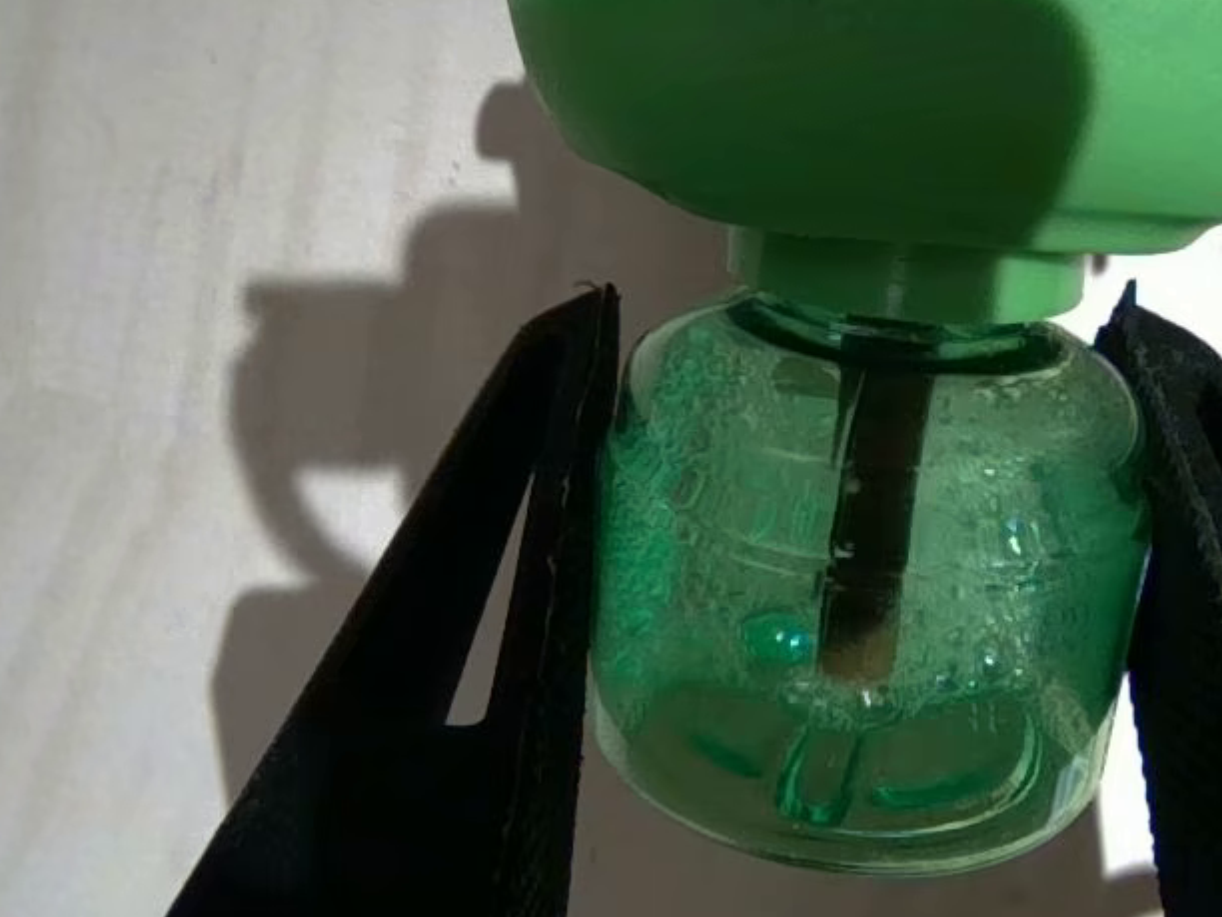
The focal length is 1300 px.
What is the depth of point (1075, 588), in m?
0.104
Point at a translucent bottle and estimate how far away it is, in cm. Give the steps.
Location: (873, 500)
Edge pixels: (838, 867), (896, 323)
Span in the image = sqrt((896 - 838)^2 + (867 - 323)^2) = 547 px
True span ≈ 4.5 cm
Distance from the camera = focal length * true span / span in the image = 1300 * 4.5 / 547 = 10.7 cm
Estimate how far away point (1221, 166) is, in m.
0.089
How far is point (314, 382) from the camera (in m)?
0.173
